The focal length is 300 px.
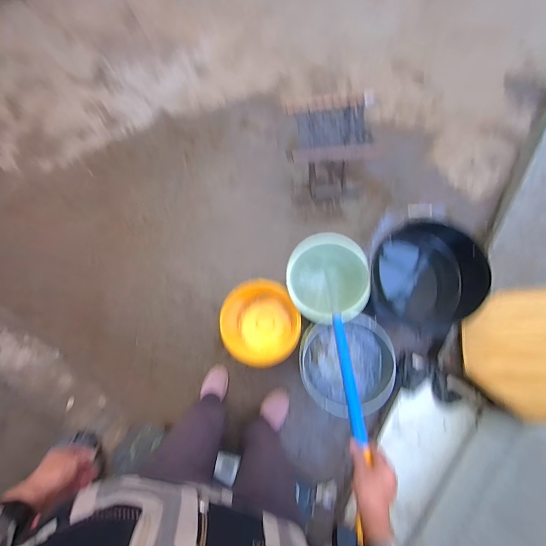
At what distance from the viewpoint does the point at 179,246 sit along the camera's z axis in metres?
1.323

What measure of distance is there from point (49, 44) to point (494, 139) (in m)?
2.281

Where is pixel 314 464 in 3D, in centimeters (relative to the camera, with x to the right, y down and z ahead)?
(15.6, 72.2, 113.1)

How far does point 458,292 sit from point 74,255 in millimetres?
1552

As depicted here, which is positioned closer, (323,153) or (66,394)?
(323,153)

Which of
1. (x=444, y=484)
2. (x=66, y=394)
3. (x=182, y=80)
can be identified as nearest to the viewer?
(x=444, y=484)

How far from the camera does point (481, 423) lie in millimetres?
1013

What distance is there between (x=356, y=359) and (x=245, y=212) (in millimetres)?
758

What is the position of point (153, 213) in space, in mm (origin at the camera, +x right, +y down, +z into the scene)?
(-545, -272, 1360)

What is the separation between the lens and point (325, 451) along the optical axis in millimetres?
1134

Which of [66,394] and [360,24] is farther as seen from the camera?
[360,24]

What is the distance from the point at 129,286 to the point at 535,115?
1.970m

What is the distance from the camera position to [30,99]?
4.939 feet

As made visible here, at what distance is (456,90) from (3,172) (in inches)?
86.77

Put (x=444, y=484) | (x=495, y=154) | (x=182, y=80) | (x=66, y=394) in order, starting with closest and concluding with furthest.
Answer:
(x=444, y=484), (x=66, y=394), (x=495, y=154), (x=182, y=80)

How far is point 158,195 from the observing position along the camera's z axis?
135.9 centimetres

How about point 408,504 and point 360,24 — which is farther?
point 360,24

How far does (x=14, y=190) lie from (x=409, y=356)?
191.9cm

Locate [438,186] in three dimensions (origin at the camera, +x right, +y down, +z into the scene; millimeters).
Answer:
(749, -391, 1358)

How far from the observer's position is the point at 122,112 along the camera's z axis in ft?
4.841

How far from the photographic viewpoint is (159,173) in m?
1.375

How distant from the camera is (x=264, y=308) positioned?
1245 mm

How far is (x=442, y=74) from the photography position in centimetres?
144.7
